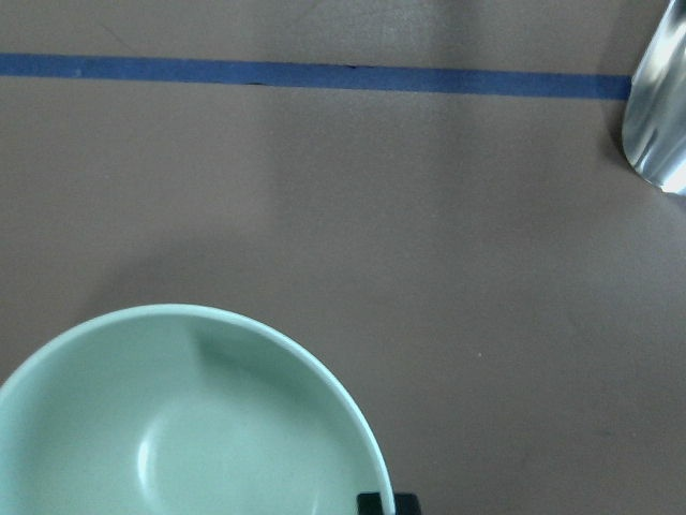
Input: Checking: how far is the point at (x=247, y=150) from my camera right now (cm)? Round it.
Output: ~21 centimetres
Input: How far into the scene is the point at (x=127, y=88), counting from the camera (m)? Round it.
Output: ~0.21 metres
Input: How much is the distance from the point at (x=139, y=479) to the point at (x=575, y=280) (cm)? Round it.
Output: ~19 centimetres
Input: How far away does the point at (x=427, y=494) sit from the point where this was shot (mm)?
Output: ~197 millimetres
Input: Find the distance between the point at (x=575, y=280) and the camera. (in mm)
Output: ~197 millimetres
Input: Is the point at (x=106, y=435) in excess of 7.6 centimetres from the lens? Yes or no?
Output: yes
